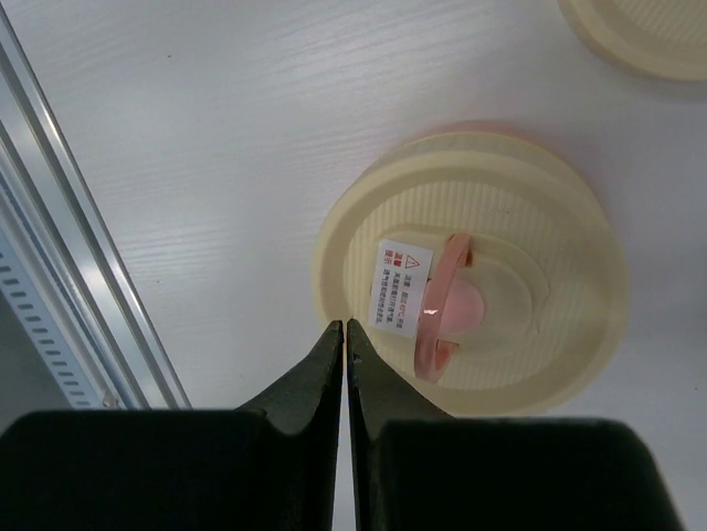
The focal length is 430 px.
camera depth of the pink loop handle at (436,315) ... 15cm
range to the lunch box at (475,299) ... 16cm
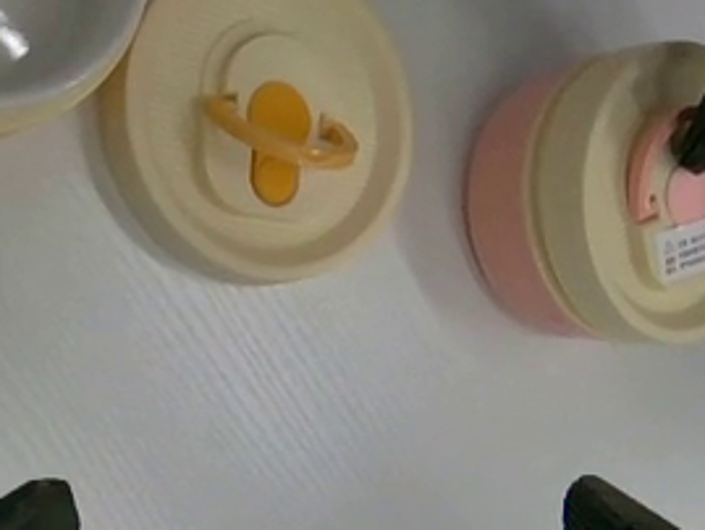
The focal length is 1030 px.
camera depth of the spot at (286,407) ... 38cm
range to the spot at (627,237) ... 40cm
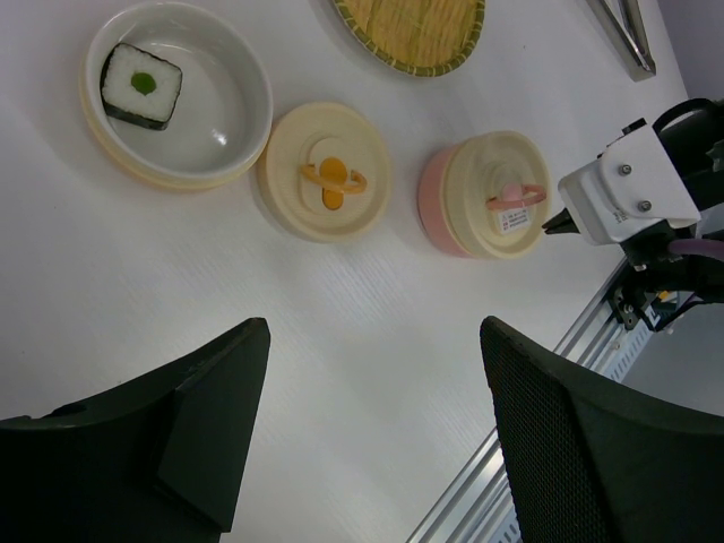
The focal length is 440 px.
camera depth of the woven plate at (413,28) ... 41cm
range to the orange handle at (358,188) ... 35cm
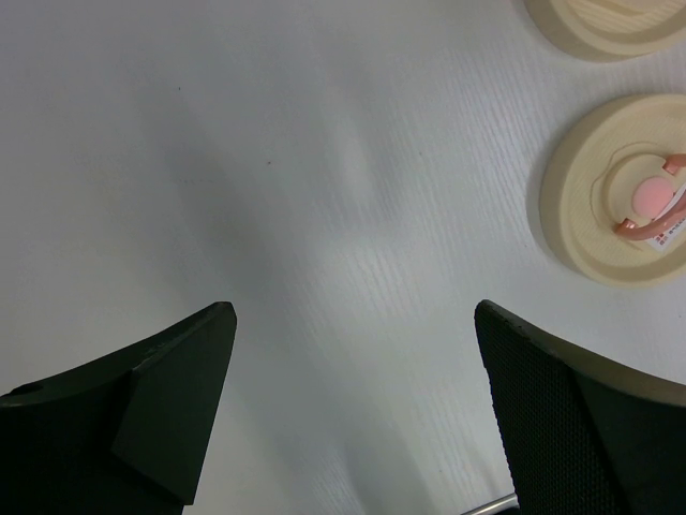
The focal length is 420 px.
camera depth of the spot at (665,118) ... 23cm
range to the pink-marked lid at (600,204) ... 25cm
